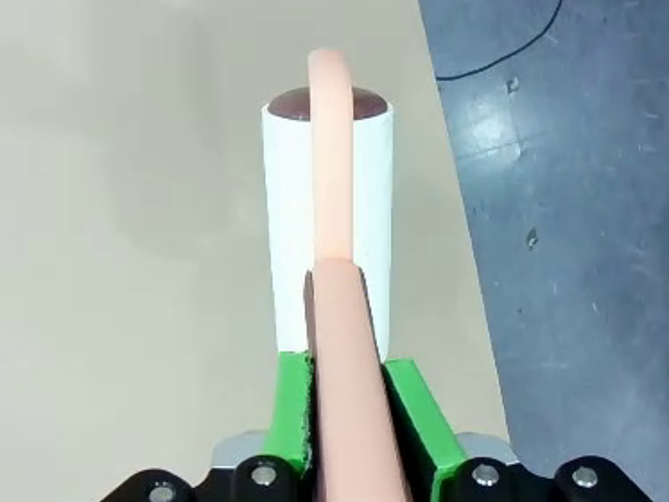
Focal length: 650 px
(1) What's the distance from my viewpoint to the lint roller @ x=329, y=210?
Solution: 0.192 m
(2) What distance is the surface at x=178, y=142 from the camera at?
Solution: 0.326 m
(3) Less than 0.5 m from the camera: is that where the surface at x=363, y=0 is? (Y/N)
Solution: Y
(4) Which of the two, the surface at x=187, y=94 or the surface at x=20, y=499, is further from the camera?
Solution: the surface at x=20, y=499
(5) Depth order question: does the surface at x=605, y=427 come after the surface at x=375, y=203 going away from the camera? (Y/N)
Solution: Y
